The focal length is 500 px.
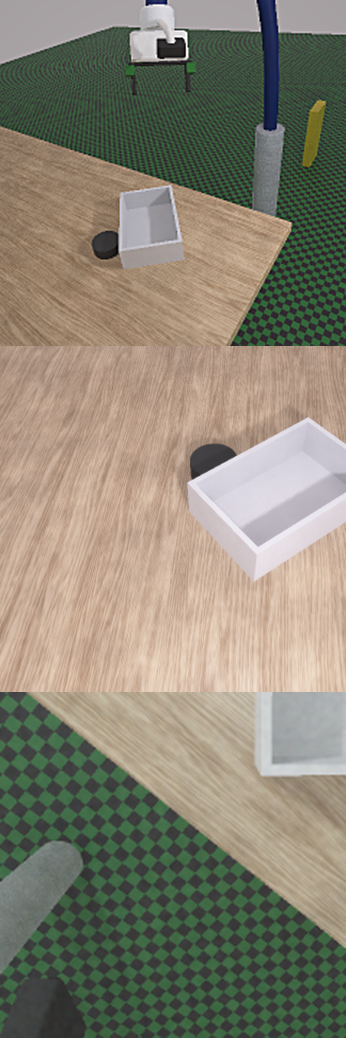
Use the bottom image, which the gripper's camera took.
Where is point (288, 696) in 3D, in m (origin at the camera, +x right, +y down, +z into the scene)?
(0.082, -0.121, 0.343)

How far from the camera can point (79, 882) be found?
107.7cm

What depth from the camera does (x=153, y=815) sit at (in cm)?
101.8

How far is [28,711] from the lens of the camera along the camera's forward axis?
0.97 metres

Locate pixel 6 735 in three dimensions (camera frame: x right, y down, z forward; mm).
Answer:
(-302, -243, 993)

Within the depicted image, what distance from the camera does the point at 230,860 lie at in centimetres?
103.3

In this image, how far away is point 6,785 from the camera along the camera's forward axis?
1024 mm

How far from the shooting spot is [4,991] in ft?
3.84

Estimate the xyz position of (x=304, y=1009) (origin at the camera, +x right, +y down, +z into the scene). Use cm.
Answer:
(30.4, 33.4, 113.4)

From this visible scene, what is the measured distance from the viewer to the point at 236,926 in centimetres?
108.1

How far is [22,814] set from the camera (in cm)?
104.0

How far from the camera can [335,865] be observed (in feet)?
1.26
